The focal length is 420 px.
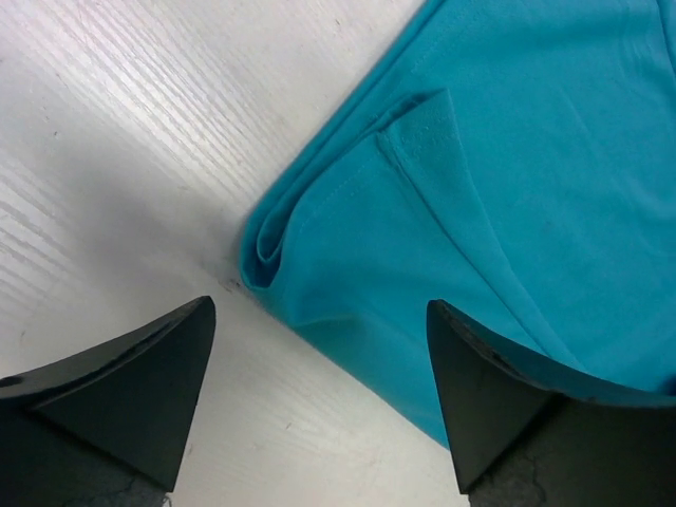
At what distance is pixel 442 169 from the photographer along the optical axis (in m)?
0.204

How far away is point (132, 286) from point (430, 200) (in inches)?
5.55

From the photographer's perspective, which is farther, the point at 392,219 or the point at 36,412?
the point at 392,219

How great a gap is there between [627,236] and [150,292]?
319 mm

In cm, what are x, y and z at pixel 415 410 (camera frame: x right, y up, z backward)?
(4.7, -8.9, -24.3)

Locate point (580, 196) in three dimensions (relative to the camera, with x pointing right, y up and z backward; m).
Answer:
(0.159, 0.040, -0.268)

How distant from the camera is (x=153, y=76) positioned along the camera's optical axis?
0.150m

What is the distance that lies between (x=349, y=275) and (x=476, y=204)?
0.271ft

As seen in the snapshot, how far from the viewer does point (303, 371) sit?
0.207m

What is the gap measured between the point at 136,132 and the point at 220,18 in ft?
0.174

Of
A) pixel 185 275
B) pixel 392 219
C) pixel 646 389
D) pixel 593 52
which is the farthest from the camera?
pixel 646 389

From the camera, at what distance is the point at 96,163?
148 millimetres

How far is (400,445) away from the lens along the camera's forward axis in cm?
25.0

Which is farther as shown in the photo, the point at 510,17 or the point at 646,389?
the point at 646,389

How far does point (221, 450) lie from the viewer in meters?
0.198

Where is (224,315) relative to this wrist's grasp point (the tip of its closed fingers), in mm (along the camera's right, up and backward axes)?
(-44, -8, -33)

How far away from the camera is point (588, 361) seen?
0.314 meters

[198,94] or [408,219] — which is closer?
[198,94]

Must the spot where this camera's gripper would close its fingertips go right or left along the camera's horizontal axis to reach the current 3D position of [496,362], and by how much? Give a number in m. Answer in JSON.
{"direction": "right", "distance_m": 0.039}

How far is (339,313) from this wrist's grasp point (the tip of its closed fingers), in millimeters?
53

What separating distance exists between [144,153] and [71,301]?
0.062 m

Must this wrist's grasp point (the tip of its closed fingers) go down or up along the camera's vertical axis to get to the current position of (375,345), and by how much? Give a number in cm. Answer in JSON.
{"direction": "down", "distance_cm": 2.8}

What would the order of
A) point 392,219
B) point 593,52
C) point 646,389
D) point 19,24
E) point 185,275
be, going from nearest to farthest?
point 19,24
point 185,275
point 392,219
point 593,52
point 646,389

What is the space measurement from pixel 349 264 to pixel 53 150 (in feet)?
0.408

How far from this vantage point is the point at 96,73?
5.59 inches

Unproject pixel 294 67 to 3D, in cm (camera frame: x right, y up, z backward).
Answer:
(-1.7, 7.9, -17.1)

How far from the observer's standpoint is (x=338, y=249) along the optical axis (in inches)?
7.59
